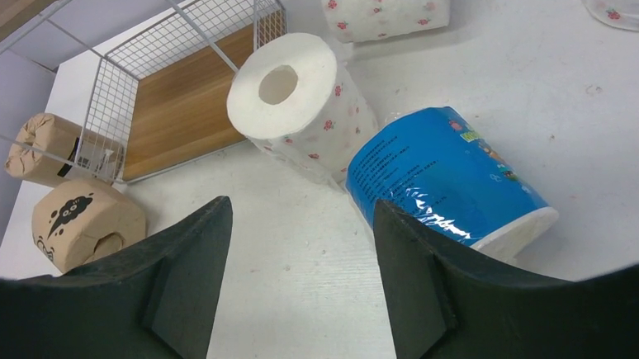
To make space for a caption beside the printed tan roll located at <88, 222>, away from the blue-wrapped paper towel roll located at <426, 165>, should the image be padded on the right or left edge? left
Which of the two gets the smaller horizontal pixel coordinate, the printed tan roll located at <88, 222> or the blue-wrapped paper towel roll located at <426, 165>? the printed tan roll
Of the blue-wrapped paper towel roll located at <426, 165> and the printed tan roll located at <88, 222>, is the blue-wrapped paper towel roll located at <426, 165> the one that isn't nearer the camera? no
